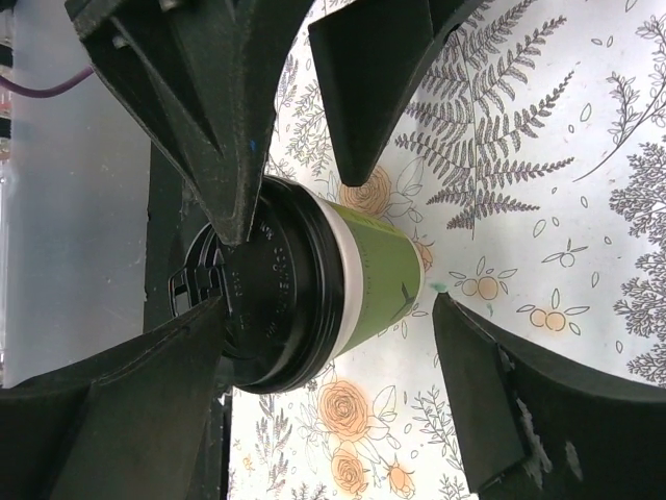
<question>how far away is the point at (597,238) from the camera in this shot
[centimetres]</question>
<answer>19.7 cm</answer>
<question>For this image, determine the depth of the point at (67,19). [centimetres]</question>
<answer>51.8 cm</answer>
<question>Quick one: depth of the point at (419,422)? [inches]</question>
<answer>9.7 in</answer>
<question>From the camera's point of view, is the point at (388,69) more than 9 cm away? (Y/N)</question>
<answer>Y</answer>
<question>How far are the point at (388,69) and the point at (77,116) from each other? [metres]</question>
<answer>0.484 m</answer>
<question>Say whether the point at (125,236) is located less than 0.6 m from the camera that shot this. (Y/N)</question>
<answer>Y</answer>
